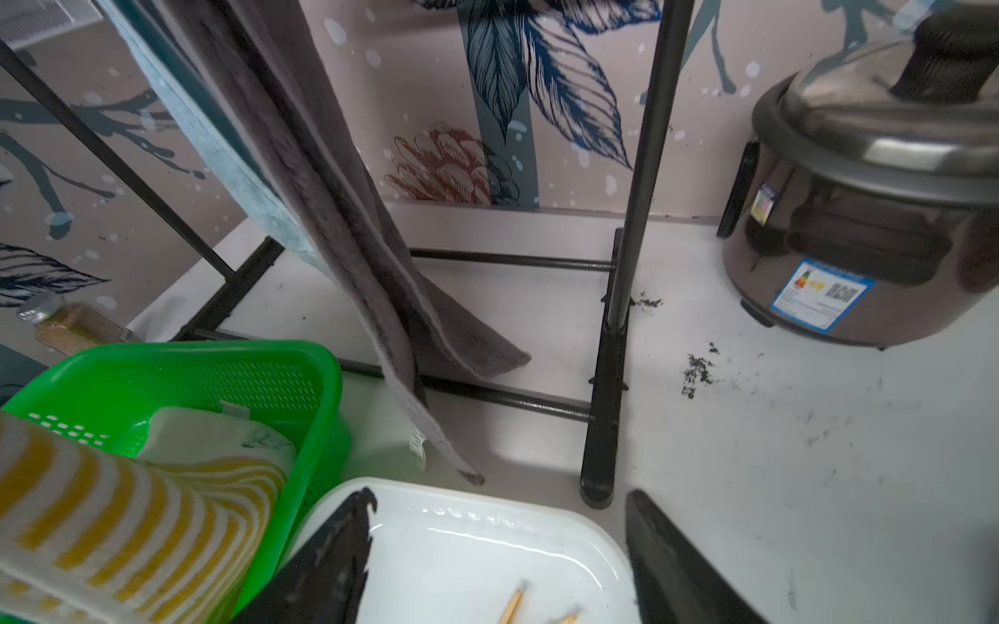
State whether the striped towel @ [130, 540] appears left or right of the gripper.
Left.

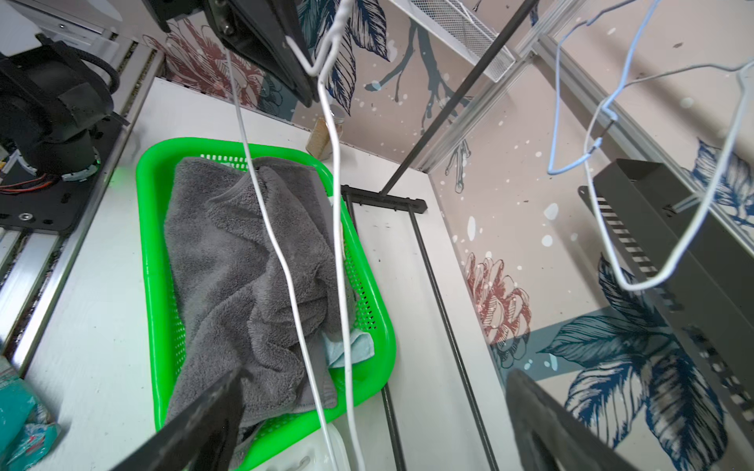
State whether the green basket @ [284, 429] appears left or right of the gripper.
Left.

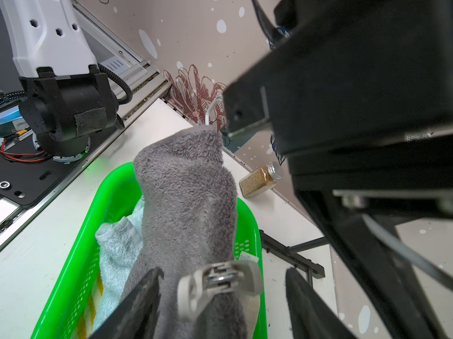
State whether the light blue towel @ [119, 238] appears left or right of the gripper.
Left.

